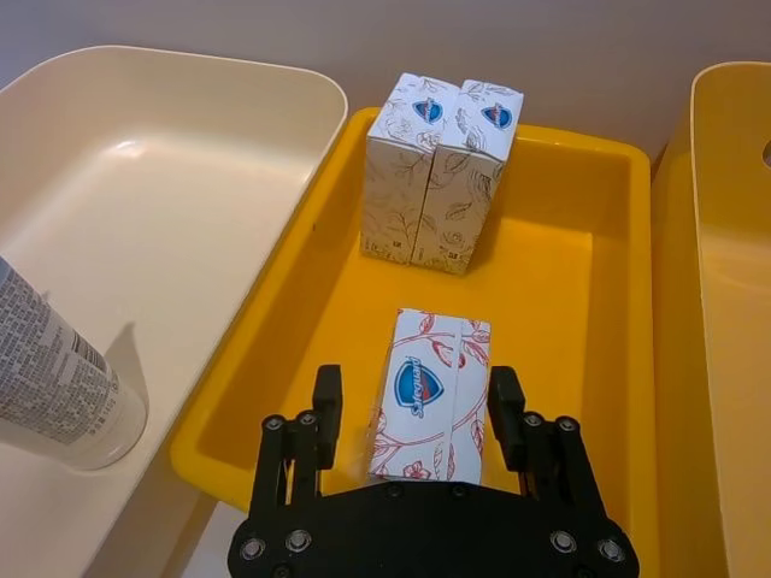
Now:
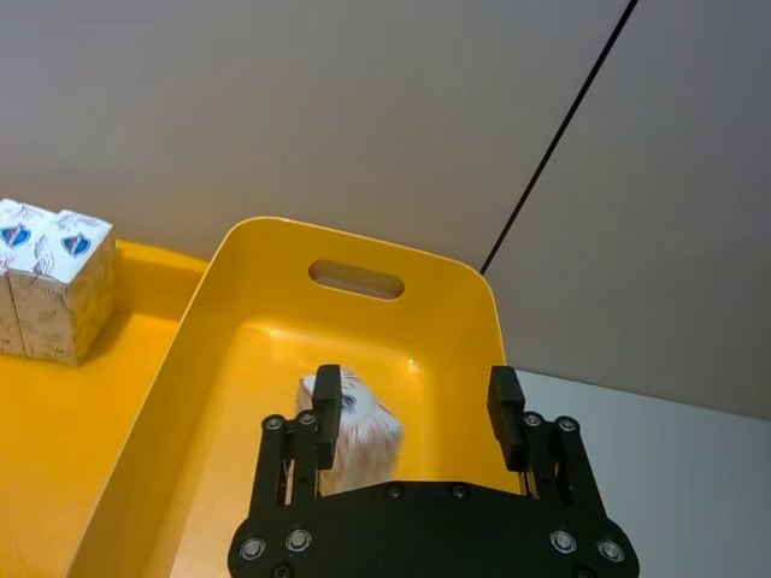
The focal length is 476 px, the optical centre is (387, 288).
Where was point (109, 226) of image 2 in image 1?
[521, 96]
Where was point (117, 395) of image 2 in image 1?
[512, 310]
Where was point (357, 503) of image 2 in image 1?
on the gripper
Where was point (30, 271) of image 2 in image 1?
[463, 147]
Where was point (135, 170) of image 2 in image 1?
[548, 18]
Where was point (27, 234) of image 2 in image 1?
[439, 108]
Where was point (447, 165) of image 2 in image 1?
out of view
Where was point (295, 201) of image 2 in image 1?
out of view
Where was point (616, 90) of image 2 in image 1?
out of view
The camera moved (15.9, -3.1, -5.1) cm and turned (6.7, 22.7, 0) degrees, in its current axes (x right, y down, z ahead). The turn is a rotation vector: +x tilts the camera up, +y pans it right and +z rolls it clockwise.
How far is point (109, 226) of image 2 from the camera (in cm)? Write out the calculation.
Match in image 1: (521, 96)
Lens distortion: small
Without the rotation = (521, 96) rotated by (-6.7, -22.7, 0) degrees = (327, 163)
Disparity in x = 327 - 109 = 218 px
Pixels from centre = 327 - 387 = -60 px
Depth = (focal length · move right - pixels from centre · move ahead) / disparity = (476 · 15.9 - (-60) · (-5.1)) / 218 = (7568.4 - 306) / 218 = 7262.4 / 218 = 33.3 cm
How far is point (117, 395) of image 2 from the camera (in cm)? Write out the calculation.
Match in image 1: (512, 310)
Lens distortion: small
Without the rotation = (512, 310) rotated by (-6.7, -22.7, 0) degrees = (320, 366)
Disparity in x = 320 - 117 = 203 px
Pixels from centre = 320 - 387 = -67 px
Depth = (focal length · move right - pixels from centre · move ahead) / disparity = (476 · 15.9 - (-67) · (-5.1)) / 203 = (7568.4 - 341.7) / 203 = 7226.7 / 203 = 35.6 cm
